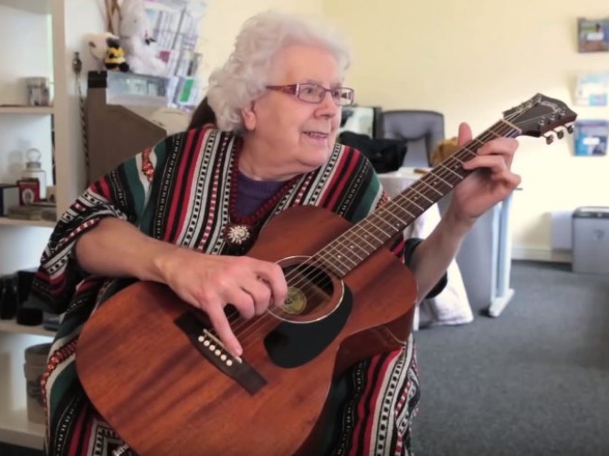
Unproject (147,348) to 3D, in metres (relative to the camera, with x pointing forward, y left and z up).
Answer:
(0.93, 0.21, -0.17)

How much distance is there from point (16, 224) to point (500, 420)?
1643 mm

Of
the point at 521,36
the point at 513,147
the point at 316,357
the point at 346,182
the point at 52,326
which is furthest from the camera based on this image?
the point at 521,36

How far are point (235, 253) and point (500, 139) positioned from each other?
49 cm

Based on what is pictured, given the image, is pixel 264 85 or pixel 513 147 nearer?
pixel 513 147

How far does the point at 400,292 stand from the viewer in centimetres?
102

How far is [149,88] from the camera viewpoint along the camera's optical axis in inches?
79.5

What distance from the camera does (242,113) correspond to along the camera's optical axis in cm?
136

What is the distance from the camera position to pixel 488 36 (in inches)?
198

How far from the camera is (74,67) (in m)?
1.82

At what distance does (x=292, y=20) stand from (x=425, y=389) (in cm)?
167

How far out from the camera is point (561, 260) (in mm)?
5088

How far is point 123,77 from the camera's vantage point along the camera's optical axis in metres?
1.90

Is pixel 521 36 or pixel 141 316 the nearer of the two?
pixel 141 316

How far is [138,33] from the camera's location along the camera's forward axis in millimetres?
2008

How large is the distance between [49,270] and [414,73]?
174 inches

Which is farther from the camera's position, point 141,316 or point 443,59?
point 443,59

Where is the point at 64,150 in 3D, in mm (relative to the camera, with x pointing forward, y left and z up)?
(1829, 644, 207)

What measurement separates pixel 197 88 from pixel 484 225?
1667 mm

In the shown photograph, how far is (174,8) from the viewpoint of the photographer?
231cm

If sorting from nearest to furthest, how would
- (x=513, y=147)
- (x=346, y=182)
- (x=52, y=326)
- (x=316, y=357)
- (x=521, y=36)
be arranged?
1. (x=316, y=357)
2. (x=513, y=147)
3. (x=346, y=182)
4. (x=52, y=326)
5. (x=521, y=36)

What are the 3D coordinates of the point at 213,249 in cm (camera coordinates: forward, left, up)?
(123, 16, -4)

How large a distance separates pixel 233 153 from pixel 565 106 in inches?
24.2
